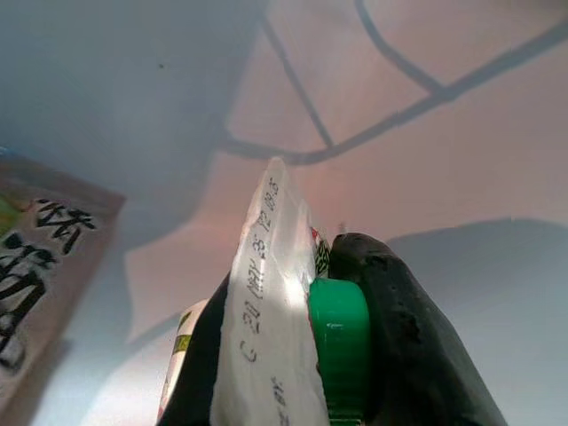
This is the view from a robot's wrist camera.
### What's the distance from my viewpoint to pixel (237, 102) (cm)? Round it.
Its depth is about 17 centimeters.

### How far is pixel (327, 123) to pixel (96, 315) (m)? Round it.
That's roughly 0.13 meters.

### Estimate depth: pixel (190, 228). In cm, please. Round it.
I'd say 20 centimeters.

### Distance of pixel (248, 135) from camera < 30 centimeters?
yep

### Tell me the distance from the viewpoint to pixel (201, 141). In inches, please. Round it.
Roughly 7 inches from the viewpoint.

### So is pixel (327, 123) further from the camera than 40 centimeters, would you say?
nope

